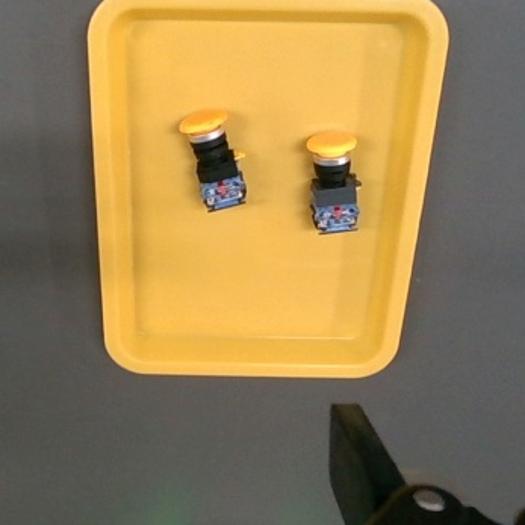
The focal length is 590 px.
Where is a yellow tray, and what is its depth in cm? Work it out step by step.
Pixel: (136, 232)
Edge pixels: (96, 180), (426, 185)
Span in the image = sqrt((426 - 96)^2 + (185 - 180)^2) = 330 px
True span ≈ 26.7 cm
Depth = focal length * true span / span in the image = 590 * 26.7 / 330 = 47.7 cm
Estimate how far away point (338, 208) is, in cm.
47.6
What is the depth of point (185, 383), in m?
0.58
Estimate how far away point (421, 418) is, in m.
0.59
